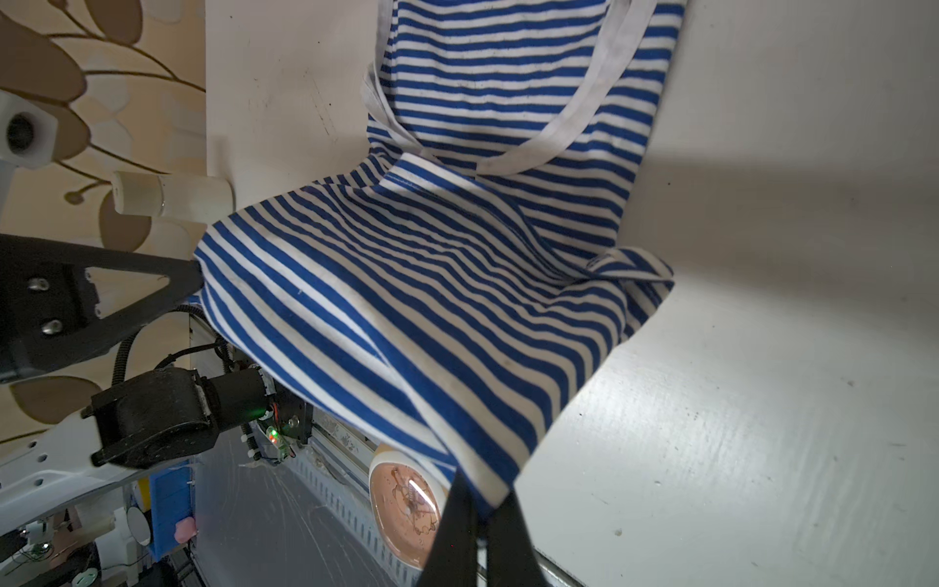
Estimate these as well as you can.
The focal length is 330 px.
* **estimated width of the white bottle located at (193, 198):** 0.054 m
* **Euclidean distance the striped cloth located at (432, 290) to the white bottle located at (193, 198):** 0.490 m
